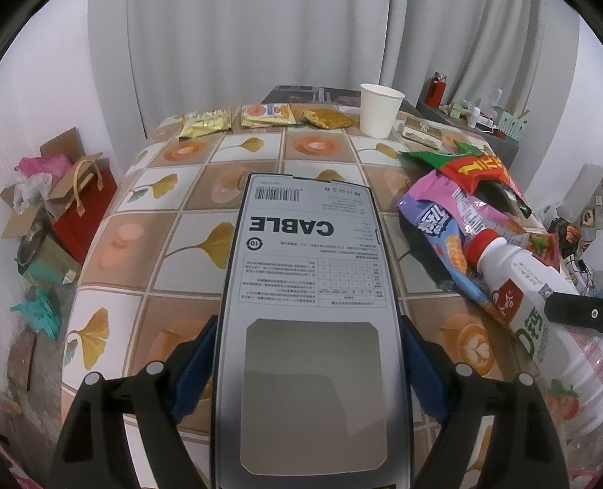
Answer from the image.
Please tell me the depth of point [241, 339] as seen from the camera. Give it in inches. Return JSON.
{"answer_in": 3}

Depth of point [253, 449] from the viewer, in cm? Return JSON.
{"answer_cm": 6}

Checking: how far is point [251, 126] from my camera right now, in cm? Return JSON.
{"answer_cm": 36}

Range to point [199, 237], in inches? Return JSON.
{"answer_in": 8}

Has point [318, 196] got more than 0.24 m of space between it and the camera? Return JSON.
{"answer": false}

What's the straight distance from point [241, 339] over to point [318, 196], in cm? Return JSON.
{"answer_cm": 9}

